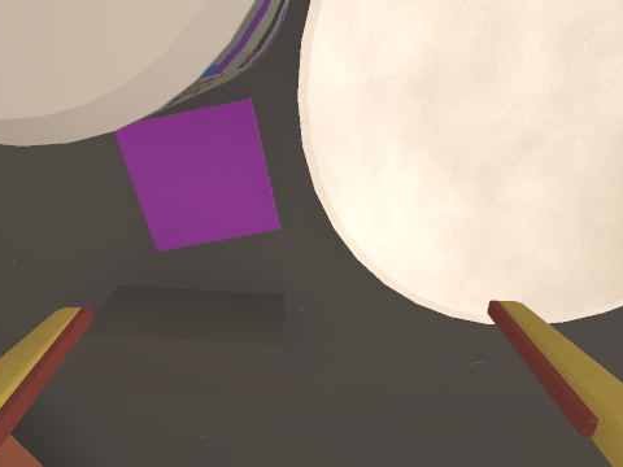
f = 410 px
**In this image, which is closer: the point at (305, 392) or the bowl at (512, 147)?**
The bowl at (512, 147).

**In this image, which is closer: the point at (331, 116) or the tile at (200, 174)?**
The point at (331, 116).

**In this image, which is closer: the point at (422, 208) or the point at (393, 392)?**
The point at (422, 208).

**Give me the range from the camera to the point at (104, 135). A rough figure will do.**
About 16 centimeters.

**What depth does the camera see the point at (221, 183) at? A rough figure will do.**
About 16 centimeters.

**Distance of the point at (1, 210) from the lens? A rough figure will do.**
About 16 centimeters.

